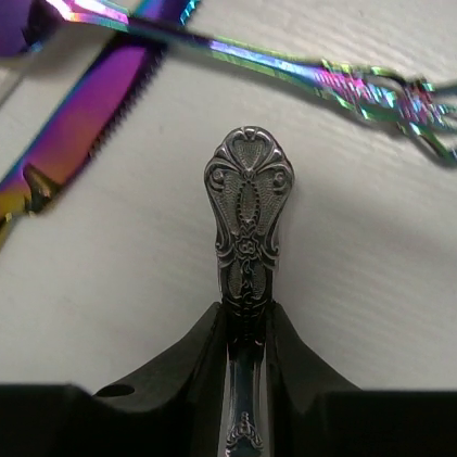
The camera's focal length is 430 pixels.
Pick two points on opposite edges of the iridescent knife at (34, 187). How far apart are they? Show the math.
Real size: about 1.9 cm
Opposite edges: (12, 169), (52, 201)
Size in pixels = sqrt((52 - 12)^2 + (201 - 169)^2) = 51 px
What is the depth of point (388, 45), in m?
0.13
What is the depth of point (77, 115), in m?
0.15
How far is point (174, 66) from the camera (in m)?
0.14
